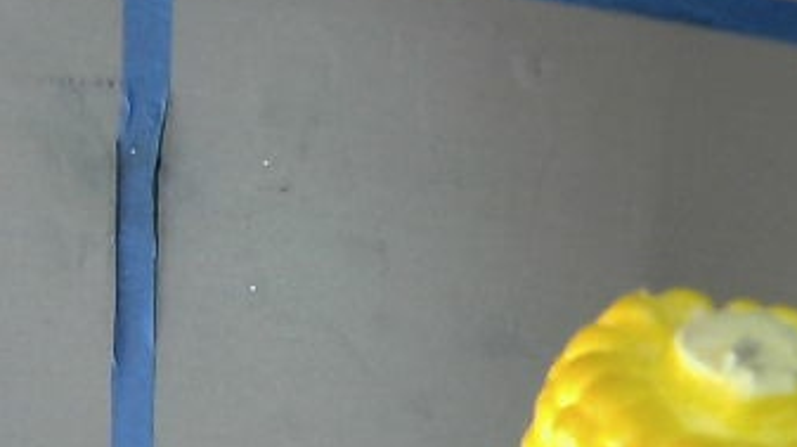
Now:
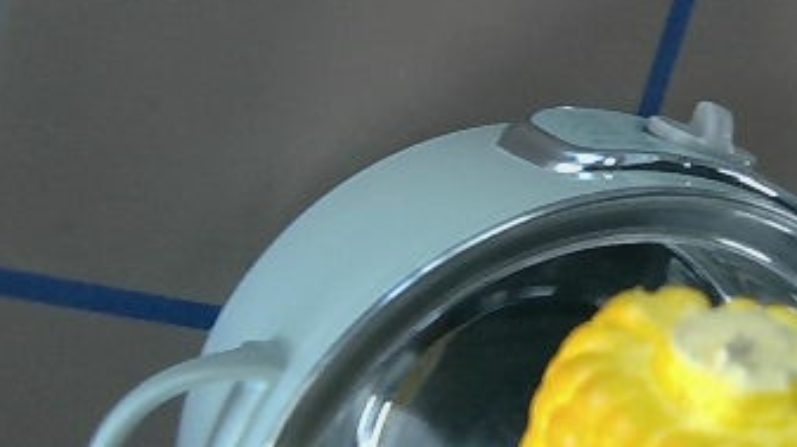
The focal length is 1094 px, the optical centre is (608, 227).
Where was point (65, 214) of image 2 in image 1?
out of view
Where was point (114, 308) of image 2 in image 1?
out of view
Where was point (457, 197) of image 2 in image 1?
out of view
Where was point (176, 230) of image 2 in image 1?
out of view
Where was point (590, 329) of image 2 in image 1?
moved
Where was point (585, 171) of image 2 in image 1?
out of view
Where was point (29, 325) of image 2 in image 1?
out of view
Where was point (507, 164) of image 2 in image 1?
out of view
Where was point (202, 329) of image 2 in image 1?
out of view
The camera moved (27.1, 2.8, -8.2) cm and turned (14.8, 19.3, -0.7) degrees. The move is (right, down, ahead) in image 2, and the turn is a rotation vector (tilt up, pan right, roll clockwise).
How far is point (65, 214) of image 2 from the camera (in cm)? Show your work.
Match in image 1: out of view, so can't triangulate
Depth by eye ≈ 37.7 cm
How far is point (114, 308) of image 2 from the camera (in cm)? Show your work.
Match in image 1: out of view, so can't triangulate
Depth by eye ≈ 39.0 cm
